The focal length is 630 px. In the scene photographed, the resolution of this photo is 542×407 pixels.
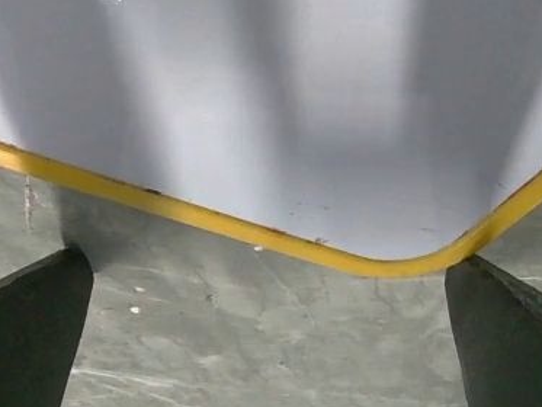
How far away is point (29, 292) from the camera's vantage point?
4.68 inches

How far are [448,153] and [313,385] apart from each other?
0.112 metres

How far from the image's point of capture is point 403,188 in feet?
0.424

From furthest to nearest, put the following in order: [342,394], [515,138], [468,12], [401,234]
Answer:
[342,394]
[401,234]
[515,138]
[468,12]

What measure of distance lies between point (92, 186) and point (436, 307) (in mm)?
94

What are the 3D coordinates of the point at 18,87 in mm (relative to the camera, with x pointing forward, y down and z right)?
(109, -20, -44)

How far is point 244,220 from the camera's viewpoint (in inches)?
5.44

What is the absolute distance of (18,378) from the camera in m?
0.114

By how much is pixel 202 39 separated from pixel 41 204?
0.191 feet

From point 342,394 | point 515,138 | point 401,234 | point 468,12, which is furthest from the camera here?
point 342,394

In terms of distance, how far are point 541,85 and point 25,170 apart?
0.324ft

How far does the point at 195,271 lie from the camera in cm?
15.5

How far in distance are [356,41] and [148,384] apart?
148 mm

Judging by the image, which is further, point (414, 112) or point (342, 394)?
point (342, 394)

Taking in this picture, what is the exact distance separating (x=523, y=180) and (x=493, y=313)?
0.029 m

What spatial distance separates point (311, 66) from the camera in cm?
10.5

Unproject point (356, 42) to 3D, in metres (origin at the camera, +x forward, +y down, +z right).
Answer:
(0.101, -0.026, 0.014)

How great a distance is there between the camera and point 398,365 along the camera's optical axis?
0.194 m

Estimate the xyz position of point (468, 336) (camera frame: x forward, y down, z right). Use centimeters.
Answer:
(13.0, 2.8, 4.1)

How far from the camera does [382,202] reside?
0.133 m

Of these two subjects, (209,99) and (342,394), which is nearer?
(209,99)

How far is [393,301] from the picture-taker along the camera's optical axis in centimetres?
16.4

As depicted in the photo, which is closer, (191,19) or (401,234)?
(191,19)
